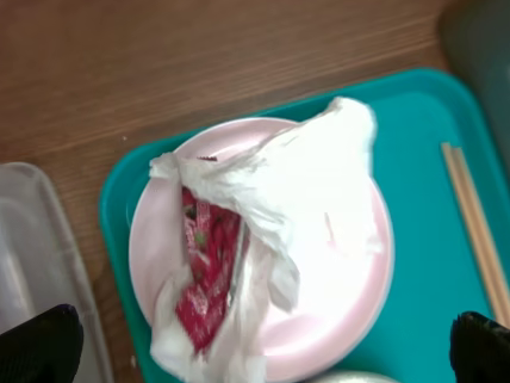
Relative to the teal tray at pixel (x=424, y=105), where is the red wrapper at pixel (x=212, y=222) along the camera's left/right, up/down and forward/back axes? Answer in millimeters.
left: 166, then down: 91, then back: 81

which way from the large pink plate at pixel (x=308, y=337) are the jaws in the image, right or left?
left

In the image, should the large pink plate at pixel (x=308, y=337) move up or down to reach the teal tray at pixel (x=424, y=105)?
up

